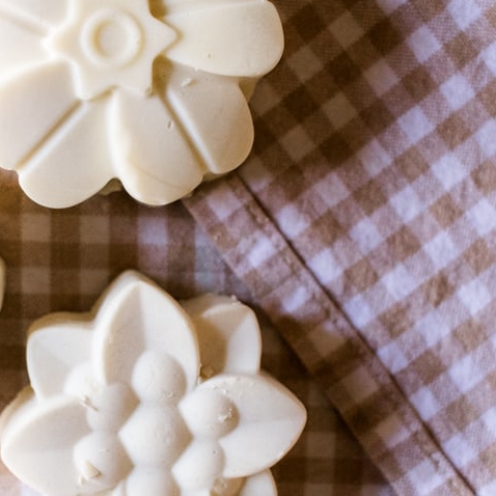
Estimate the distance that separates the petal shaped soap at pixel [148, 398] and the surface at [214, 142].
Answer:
5.6 cm
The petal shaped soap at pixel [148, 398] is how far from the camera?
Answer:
26.5 cm
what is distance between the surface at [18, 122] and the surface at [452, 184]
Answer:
10.0 cm
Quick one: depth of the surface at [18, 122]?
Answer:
25.6 cm
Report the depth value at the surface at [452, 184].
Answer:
28.1 cm
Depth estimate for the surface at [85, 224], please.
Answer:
28.3 cm
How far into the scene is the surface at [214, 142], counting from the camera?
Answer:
25.9 cm
